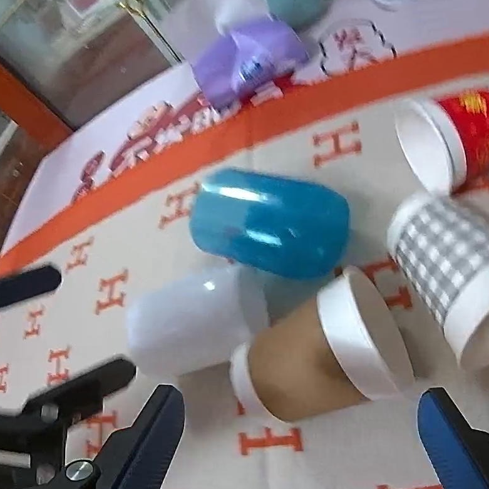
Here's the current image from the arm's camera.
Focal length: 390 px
<question>Seen from the reverse side of a transparent slide of this photo, which side of the brown paper cup at 320,353 is the white cup at 195,319 on: right or left?</question>
<answer>Right</answer>
<question>Suppose a haze effect is added that grows stronger toward the top of the picture; which of the brown paper cup at 320,353 or the purple tissue pack looks hazier?</question>
<answer>The purple tissue pack</answer>
<question>If the brown paper cup at 320,353 were pushed directly away from the white cup at 195,319, would it move to the left or right in the image?</question>
<answer>Right</answer>
<question>If the image is read out row by row starting from the top, is the brown paper cup at 320,353 reached after the purple tissue pack?</question>
<answer>Yes</answer>
